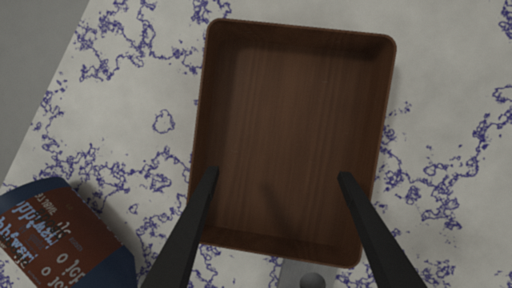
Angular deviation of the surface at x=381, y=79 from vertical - 0 degrees
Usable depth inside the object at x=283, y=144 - 3.2 cm
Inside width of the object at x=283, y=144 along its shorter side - 16.4 cm
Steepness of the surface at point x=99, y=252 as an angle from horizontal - 74 degrees
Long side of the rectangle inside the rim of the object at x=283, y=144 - 20.8 cm
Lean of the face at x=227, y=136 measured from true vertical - 90 degrees
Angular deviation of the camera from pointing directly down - 5 degrees
